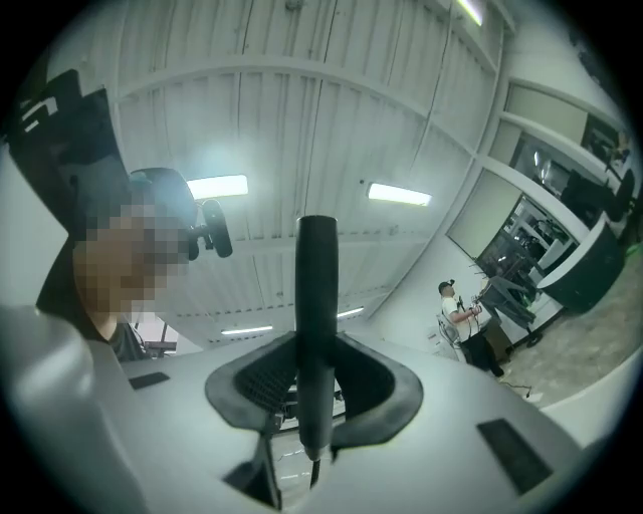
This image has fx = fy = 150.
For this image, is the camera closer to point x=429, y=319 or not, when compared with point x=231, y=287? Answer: no
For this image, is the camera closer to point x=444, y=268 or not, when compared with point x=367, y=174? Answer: no
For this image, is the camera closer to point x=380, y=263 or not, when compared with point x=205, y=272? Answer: no
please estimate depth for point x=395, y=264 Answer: ~3.18 m
